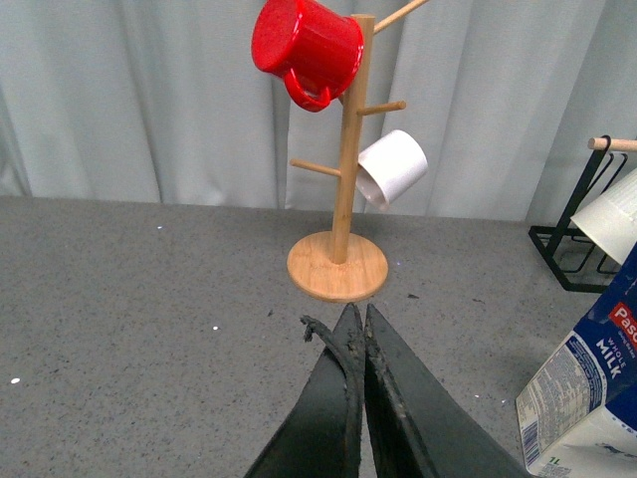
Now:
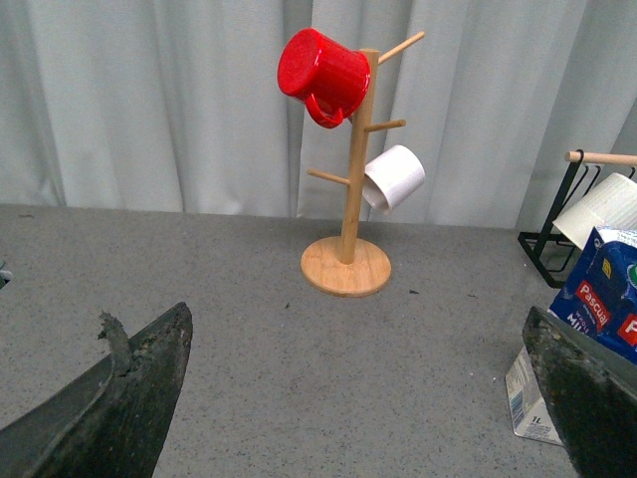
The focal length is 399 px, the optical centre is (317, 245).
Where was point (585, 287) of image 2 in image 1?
[622, 310]
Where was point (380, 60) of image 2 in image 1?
[376, 28]
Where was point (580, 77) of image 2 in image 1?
[608, 50]
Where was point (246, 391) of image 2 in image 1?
[217, 419]
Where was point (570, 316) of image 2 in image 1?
[601, 342]
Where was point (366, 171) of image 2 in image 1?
[360, 161]
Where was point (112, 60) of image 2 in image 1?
[69, 29]
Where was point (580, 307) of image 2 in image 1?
[614, 333]
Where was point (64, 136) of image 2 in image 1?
[21, 119]
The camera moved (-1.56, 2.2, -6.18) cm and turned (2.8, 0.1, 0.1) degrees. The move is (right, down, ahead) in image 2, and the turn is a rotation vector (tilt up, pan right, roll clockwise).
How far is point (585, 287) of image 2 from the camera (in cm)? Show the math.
Match in image 1: (622, 310)
Lens distortion: small
Without the rotation = (622, 310) rotated by (-2.8, -0.1, -0.1) degrees = (624, 330)
Shift in y = 330 - 287 = 43 px
Pixels from centre = 330 - 245 = 85 px
Depth = (focal length * move down - pixels from centre * move ahead) / shift = (399 * 2.2 - 85 * (-6.18)) / 43 = (877.8 - (-525.3)) / 43 = 1403.1 / 43 = 32.6 cm
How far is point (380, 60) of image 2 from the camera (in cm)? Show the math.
Match in image 1: (376, 28)
Lens distortion: small
Without the rotation = (376, 28) rotated by (-2.8, -0.1, -0.1) degrees = (373, 53)
Shift in x = 373 - 380 = -7 px, too small to triangulate
Depth by eye: about 43.0 cm
